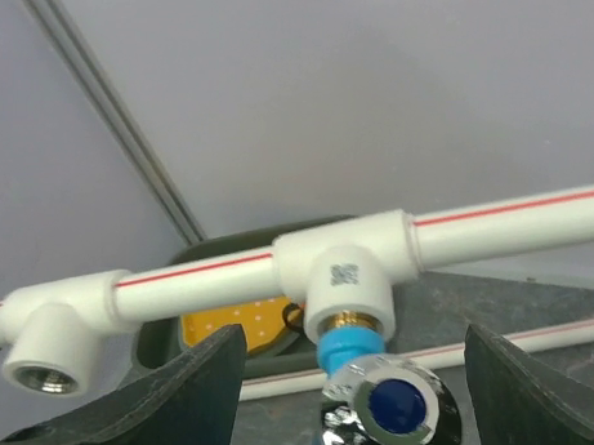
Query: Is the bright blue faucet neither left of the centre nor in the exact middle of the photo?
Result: yes
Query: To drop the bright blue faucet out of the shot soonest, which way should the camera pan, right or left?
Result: left
